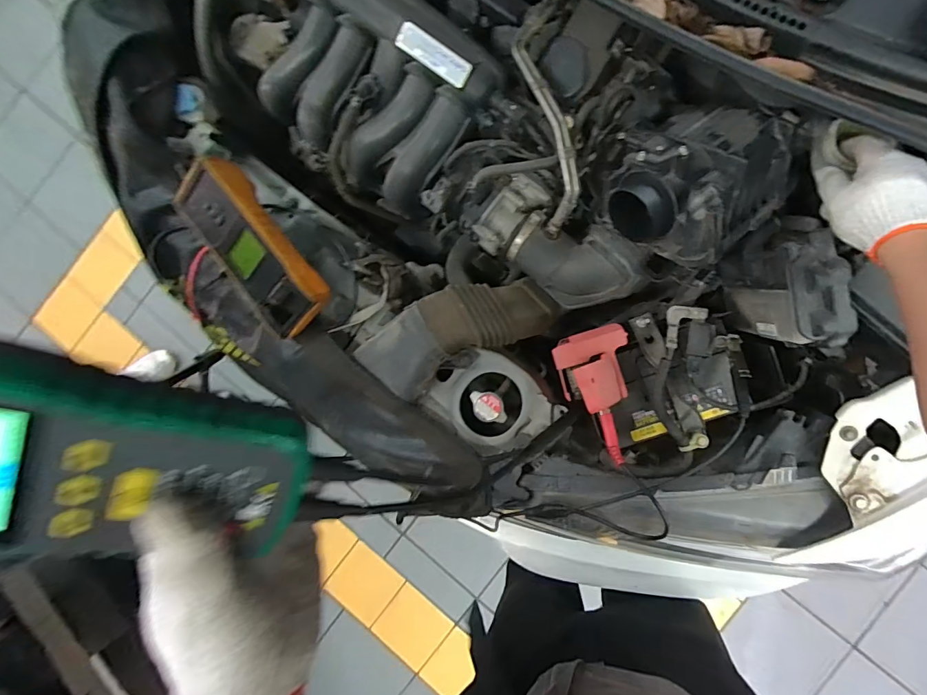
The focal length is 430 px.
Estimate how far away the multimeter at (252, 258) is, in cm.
59.8
